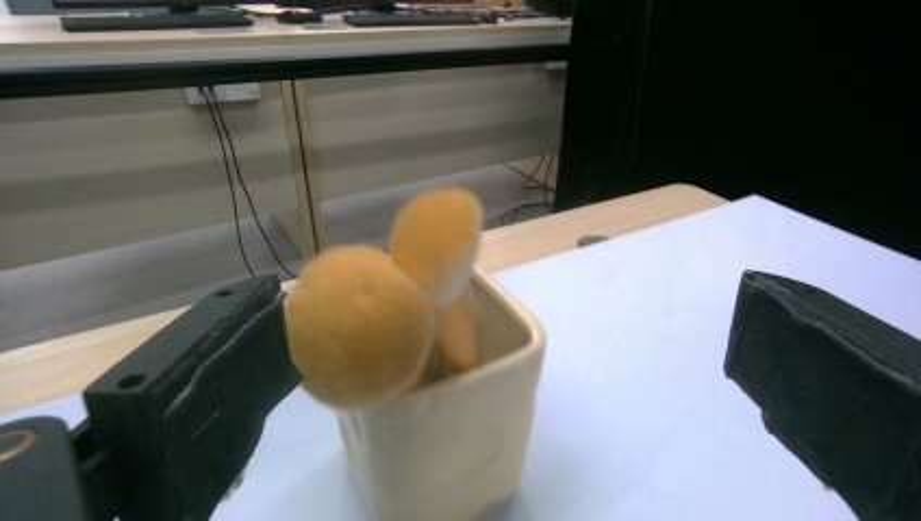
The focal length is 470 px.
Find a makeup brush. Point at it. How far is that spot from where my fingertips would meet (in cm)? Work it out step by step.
Where the fingertips would meet: pixel (501, 292), depth ≈ 11.4 cm
Makeup brush: pixel (359, 320), depth ≈ 11.7 cm
Ahead = object depth - fingertip depth = 11.7 - 11.4 = 0.3 cm
Right of the fingertips ≈ -3.5 cm
Down from the fingertips ≈ 0.7 cm
Straight-line distance = √(ahead² + right² + down²) = √(0.3² + (-3.5)² + 0.7²) = 3.6 cm
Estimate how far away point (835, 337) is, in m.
0.069
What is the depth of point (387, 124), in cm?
150.8
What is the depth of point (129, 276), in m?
1.414
